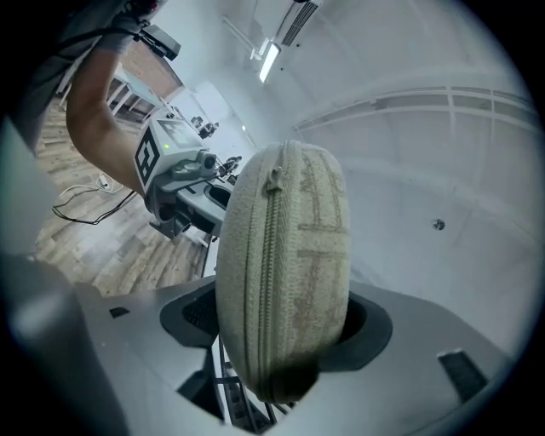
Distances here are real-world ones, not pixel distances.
Q1. What distance separates point (237, 139) from point (334, 112)?
A1. 7.14 meters

Q2. Check the photo: how much farther is point (186, 117) than point (302, 100)?
A2. 1.48 meters

Q3. Pick the farther one: point (237, 139) or point (349, 164).
A3. Point (237, 139)

